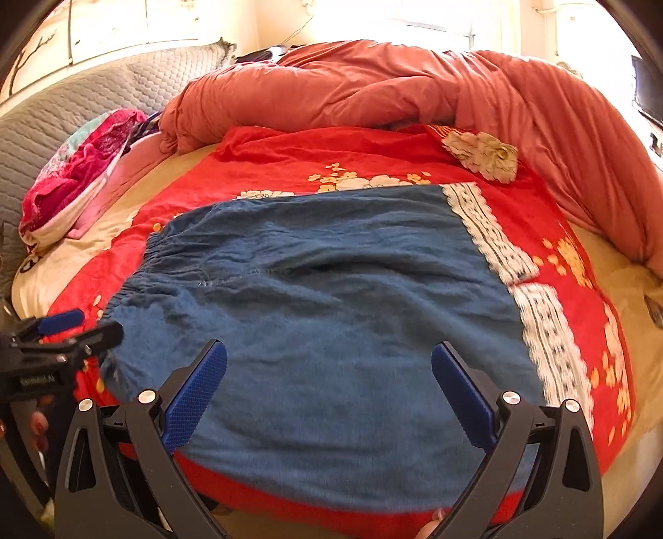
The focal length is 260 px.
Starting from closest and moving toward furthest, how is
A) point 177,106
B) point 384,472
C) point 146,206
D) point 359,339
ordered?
point 384,472 < point 359,339 < point 146,206 < point 177,106

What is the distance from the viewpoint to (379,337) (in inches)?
7.47

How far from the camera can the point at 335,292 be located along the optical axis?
0.22 m

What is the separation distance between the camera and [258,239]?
300 mm

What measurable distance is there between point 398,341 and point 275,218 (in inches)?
8.69

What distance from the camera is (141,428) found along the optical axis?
4.7 cm

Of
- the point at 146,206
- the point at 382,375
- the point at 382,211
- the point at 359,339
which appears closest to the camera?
the point at 382,375

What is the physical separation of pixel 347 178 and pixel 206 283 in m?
0.29

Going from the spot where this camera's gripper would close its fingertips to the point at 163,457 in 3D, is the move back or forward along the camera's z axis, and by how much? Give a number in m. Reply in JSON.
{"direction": "back", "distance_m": 0.090}

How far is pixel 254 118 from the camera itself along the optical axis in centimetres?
56.8

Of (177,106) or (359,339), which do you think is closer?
(359,339)

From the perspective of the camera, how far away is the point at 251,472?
0.410 ft

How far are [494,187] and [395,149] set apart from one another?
0.716 feet

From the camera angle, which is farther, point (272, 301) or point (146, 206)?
point (146, 206)

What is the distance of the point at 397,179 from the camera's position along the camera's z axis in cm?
40.5

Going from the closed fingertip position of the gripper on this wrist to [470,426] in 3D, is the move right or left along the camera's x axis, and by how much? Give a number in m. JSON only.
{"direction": "right", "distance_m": 0.049}

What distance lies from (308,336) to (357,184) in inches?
11.37

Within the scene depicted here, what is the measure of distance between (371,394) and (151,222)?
1.446ft

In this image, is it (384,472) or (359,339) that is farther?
(359,339)

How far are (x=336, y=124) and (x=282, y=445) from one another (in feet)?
1.96

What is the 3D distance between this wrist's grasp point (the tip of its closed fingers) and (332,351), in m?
0.06

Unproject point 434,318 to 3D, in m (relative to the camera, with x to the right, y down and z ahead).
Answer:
(0.085, 0.036, 0.190)

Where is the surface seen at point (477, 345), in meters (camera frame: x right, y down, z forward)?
(0.118, 0.057, 0.171)

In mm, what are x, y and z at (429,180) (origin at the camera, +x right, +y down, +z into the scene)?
(177, -165, 404)

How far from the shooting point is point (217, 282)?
0.24 metres

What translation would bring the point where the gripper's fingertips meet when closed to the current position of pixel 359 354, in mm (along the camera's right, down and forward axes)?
(21, 23, 51)

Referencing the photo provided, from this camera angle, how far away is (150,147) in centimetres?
69.1
